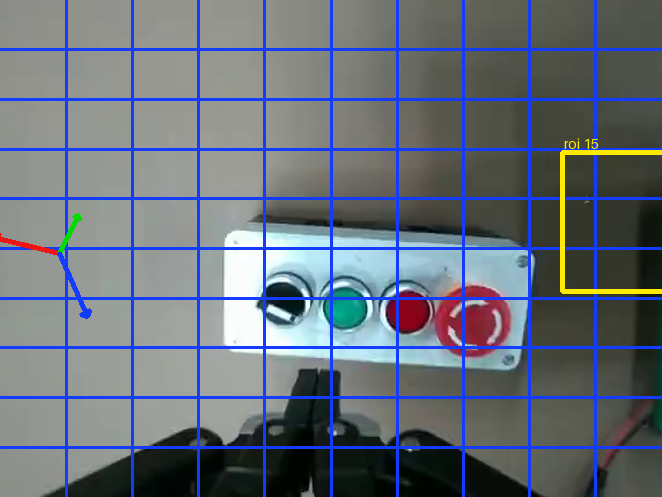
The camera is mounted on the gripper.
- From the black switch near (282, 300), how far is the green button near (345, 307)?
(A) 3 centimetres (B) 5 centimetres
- A
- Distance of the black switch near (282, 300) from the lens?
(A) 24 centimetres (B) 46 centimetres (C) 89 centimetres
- A
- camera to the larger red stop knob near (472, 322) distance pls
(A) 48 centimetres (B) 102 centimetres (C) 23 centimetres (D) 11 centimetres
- C
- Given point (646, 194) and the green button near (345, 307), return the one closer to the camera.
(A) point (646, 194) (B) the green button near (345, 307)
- B
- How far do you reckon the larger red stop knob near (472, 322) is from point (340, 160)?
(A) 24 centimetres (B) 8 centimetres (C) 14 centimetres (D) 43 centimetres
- C
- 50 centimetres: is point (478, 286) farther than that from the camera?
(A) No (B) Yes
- A
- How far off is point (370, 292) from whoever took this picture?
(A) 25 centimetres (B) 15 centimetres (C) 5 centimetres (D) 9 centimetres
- A
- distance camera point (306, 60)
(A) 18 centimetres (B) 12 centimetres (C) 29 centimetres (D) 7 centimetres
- C
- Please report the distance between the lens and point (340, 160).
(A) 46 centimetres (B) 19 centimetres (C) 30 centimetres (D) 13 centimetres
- C
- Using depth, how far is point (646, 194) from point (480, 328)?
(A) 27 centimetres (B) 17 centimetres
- B
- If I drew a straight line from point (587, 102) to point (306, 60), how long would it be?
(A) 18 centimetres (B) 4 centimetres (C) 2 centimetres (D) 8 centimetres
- A
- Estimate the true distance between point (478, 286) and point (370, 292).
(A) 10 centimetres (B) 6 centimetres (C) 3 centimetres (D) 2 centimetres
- B
